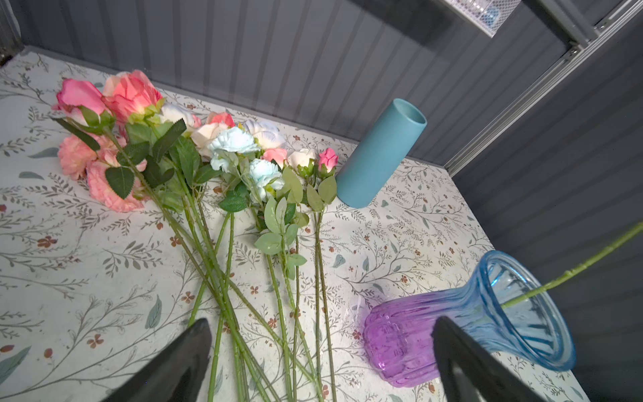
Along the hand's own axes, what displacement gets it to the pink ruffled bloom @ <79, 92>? 29.5 centimetres left / 7.5 centimetres up / 24.5 centimetres forward.
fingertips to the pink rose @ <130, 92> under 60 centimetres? Yes.
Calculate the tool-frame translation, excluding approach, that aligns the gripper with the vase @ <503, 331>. 15.4 centimetres right / 8.9 centimetres down.
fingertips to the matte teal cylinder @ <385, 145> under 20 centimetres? No.
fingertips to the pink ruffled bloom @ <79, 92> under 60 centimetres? Yes.
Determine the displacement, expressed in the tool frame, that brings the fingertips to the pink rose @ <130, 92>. 25.7 centimetres left / 7.4 centimetres up / 27.8 centimetres forward.
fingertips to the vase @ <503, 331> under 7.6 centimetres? No.
